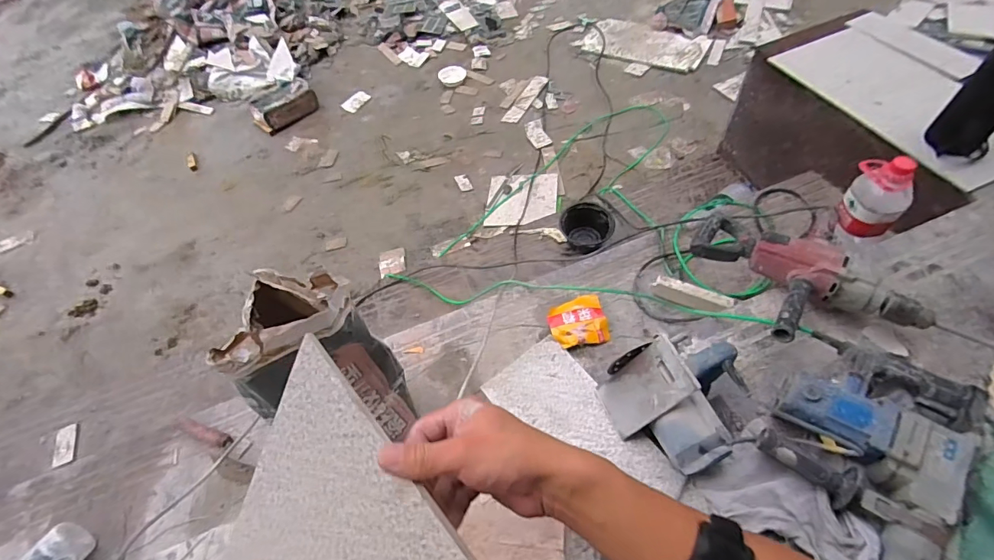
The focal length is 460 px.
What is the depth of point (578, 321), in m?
1.094
